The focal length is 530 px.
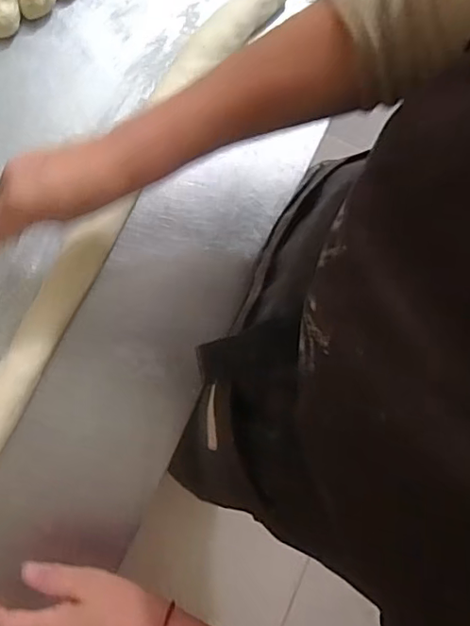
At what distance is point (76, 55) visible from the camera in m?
0.510

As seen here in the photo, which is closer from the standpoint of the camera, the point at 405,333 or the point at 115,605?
the point at 405,333

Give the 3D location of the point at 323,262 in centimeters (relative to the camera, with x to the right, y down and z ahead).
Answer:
(3.9, -2.9, 28.8)

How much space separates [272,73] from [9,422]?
0.352 m

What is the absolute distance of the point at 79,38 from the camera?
20.17 inches

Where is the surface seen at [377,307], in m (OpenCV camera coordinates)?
(0.054, -0.006, 0.245)

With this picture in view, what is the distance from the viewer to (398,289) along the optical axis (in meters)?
0.239

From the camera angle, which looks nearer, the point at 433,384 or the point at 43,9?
the point at 433,384

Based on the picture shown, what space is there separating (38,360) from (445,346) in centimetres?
35.3

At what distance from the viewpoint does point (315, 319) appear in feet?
0.907

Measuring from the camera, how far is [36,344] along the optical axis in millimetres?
468

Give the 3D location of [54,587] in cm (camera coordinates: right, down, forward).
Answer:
(-14.7, 21.0, 42.1)

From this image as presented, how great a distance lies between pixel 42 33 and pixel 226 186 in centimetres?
25.6

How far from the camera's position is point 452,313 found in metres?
0.222

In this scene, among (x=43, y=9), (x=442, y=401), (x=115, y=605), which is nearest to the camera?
(x=442, y=401)

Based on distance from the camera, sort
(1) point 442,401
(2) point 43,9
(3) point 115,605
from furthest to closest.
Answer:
(2) point 43,9 → (3) point 115,605 → (1) point 442,401

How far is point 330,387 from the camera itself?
258 mm

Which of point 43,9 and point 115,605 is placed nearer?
point 115,605

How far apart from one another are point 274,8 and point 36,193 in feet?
1.191

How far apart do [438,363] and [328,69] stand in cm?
21.7

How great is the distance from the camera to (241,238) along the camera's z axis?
540 millimetres

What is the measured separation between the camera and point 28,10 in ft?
1.612

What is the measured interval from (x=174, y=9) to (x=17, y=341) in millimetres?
389
